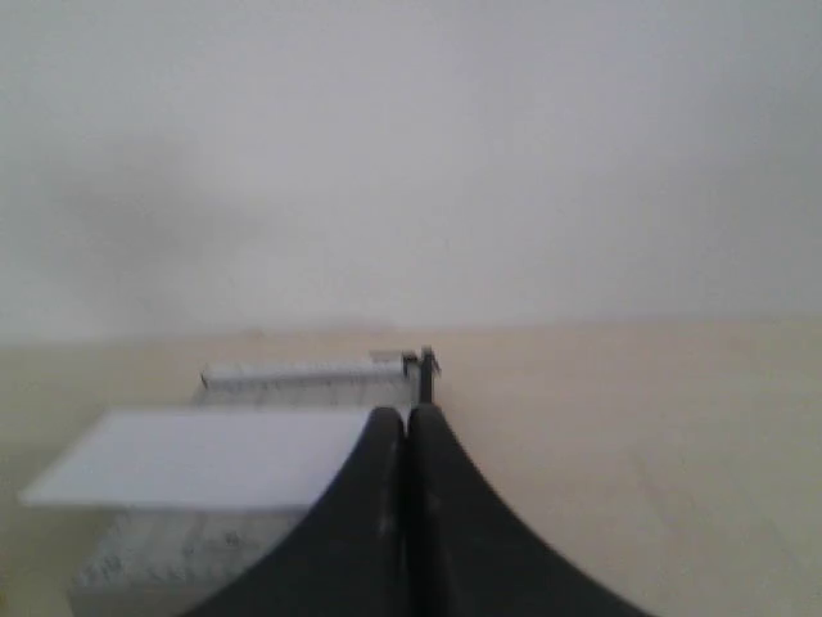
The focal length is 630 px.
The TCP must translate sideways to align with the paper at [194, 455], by 139 millimeters to the left.
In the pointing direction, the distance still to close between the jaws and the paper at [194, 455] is 257 millimeters.
